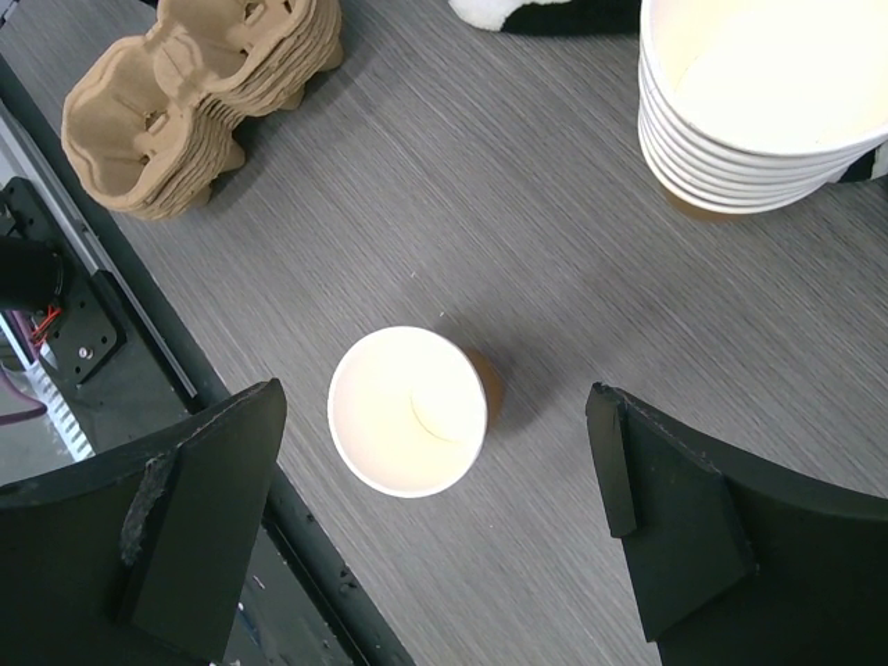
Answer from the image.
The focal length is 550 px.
Still short of the tan two-cup pulp carrier seen at <153, 114> after the jaws advance 20 cm straight ahead?
Yes
what sideways move puts the gripper in line with the tan two-cup pulp carrier seen at <153, 114>? I need it in cm.
Roughly 21.7 cm to the left for the tan two-cup pulp carrier seen at <153, 114>.
